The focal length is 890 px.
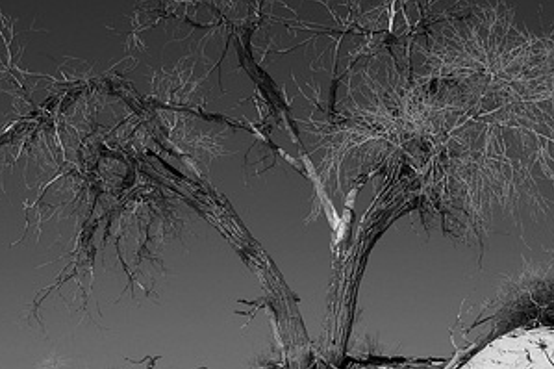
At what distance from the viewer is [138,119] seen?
10.8m

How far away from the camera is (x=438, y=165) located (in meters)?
10.1

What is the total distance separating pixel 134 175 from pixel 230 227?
4.50ft

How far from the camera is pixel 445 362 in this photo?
10.2 m

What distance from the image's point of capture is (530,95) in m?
10.1

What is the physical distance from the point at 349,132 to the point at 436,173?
3.60 feet

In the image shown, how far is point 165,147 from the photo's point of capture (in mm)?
11035

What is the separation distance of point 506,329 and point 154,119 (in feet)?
15.8

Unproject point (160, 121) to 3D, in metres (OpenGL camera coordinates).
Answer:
(-1.46, 0.79, -11.12)

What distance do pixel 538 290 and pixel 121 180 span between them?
5120mm

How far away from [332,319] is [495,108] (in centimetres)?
307

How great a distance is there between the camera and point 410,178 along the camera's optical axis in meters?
10.4

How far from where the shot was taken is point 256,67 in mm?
11485

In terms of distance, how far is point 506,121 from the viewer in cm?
1006

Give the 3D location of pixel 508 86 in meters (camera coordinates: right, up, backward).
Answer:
(2.63, 1.12, -10.16)

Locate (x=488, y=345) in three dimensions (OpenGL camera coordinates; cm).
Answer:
(220, -168, -931)

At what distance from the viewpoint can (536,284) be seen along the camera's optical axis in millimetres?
10253

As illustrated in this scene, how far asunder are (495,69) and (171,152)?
402cm
